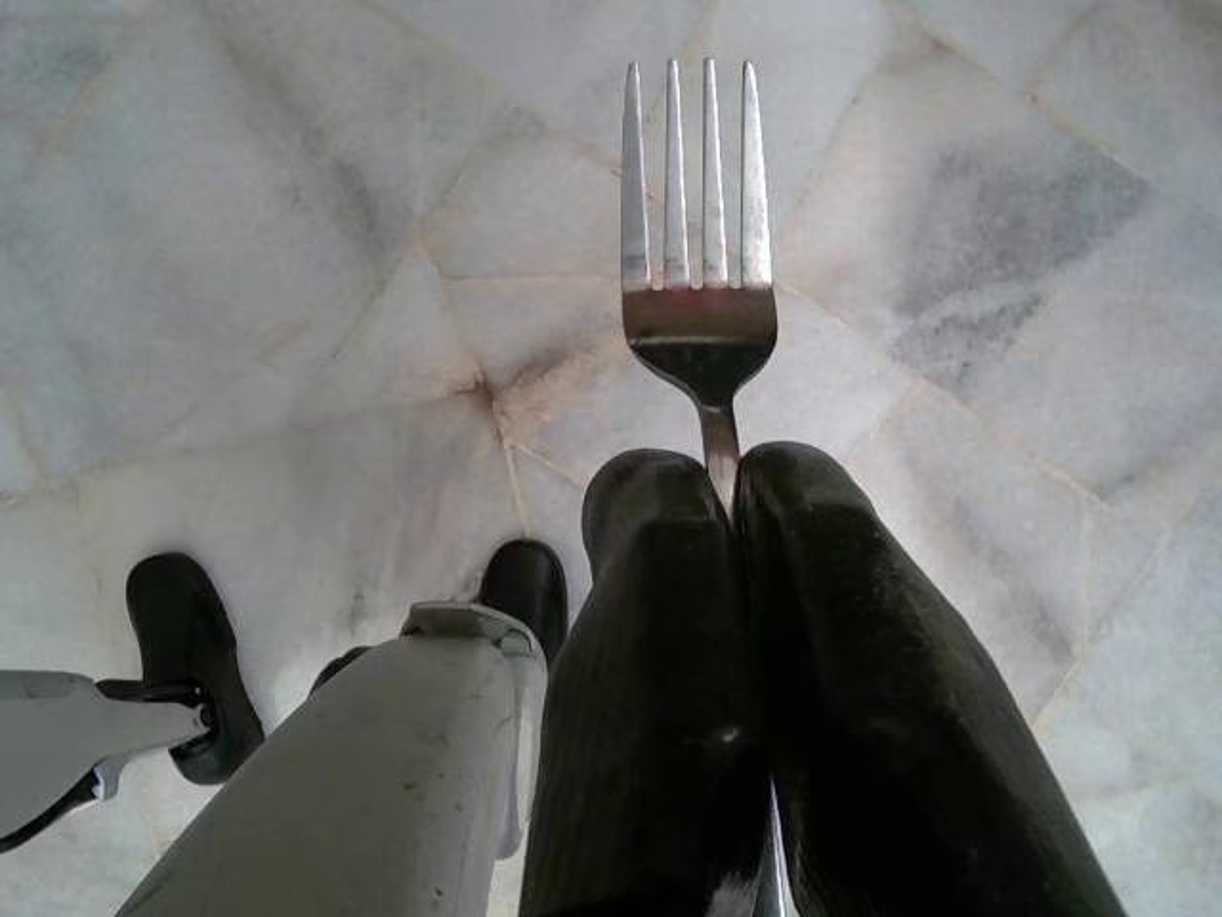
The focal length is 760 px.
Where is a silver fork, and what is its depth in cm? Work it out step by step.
Pixel: (707, 335)
Edges: (623, 289), (770, 281)
Size in the image = √((770 - 623)² + (289 - 281)²) = 147 px
Physical size ≈ 2.3 cm
Depth = focal length · physical size / size in the image = 760 · 2.3 / 147 = 11.9 cm
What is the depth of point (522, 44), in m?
0.65
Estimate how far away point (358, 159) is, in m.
0.65
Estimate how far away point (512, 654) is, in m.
0.35
